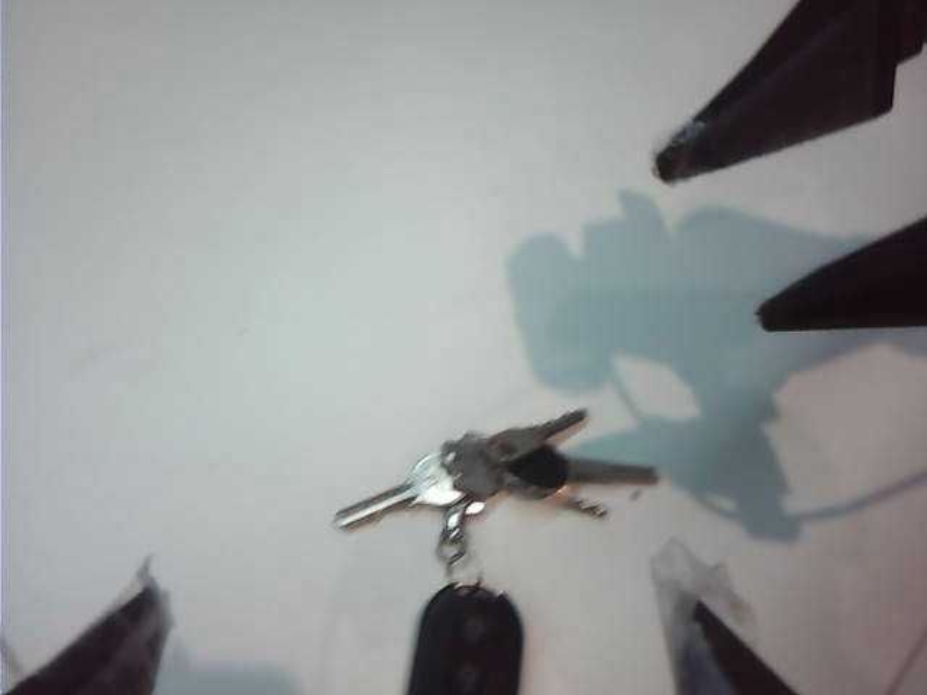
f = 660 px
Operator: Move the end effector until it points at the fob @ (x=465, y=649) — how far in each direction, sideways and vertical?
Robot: Go 0.5 centimetres right and 10.7 centimetres down.
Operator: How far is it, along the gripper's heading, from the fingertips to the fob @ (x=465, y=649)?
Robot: Roughly 7.4 centimetres.
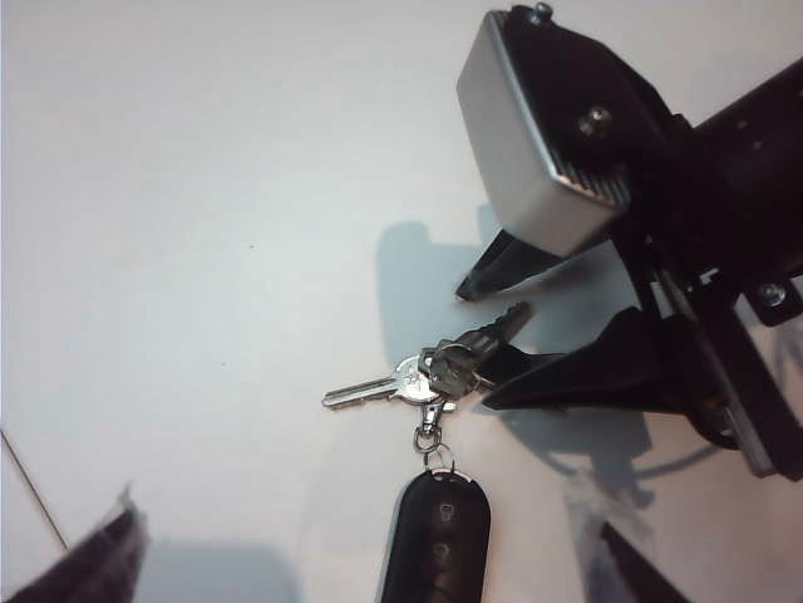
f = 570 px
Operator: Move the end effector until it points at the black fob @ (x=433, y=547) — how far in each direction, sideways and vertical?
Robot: Go 1.6 centimetres right and 9.6 centimetres down.
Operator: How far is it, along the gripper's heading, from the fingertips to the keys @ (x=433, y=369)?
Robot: Roughly 13.5 centimetres.
